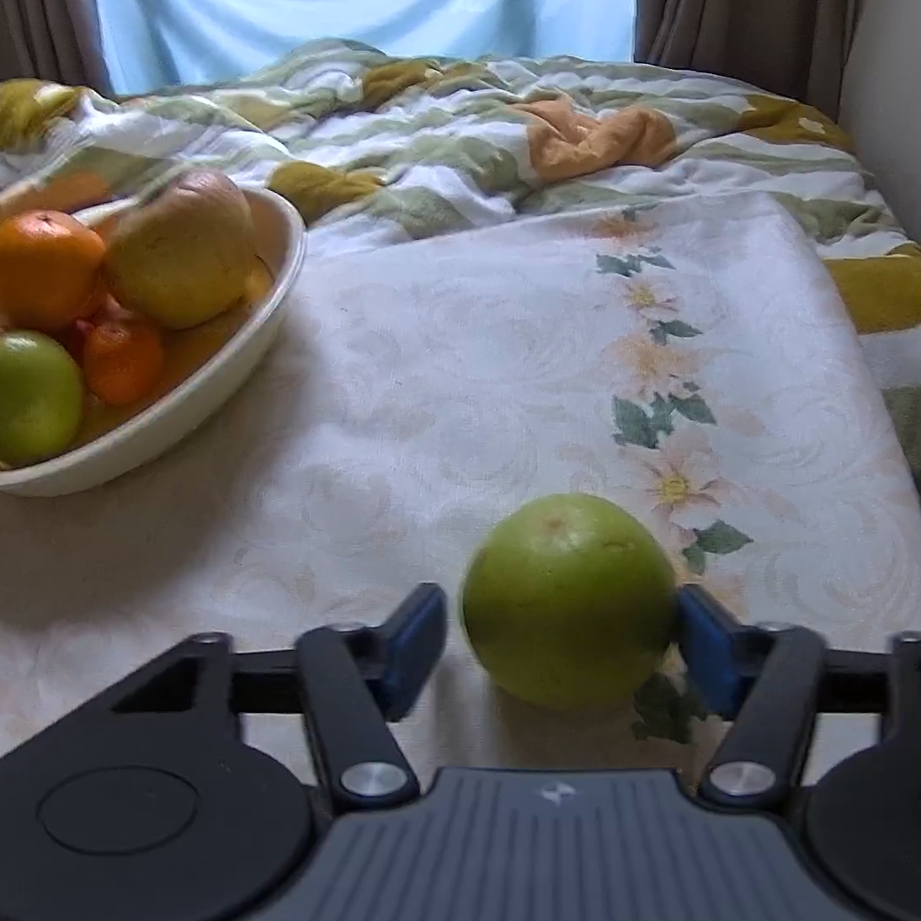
Q: Which side of the round green fruit at (568, 590), right or left as the camera sees it, would you poke so that it slides farther from the larger orange at (39, 263)?
A: left
Q: If the gripper were lined up over the round green fruit at (568, 590) but meant to reach the larger orange at (39, 263), which way should it shift in the image, right or left?
A: left
